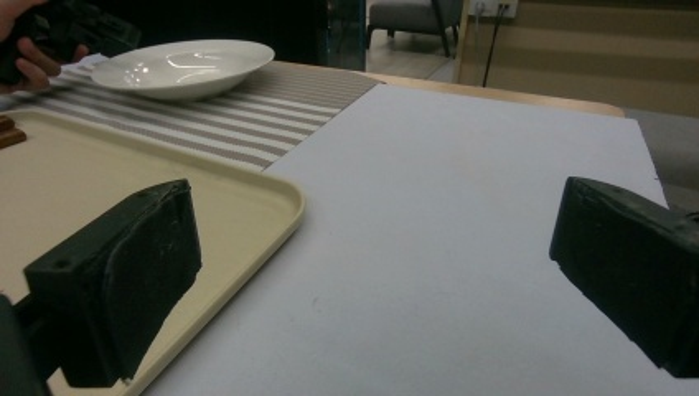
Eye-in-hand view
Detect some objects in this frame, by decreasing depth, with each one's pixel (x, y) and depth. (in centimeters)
1. white plate: [205, 68]; 50.4 cm
2. striped placemat: [279, 106]; 40.7 cm
3. beige tray: [66, 174]; 29.1 cm

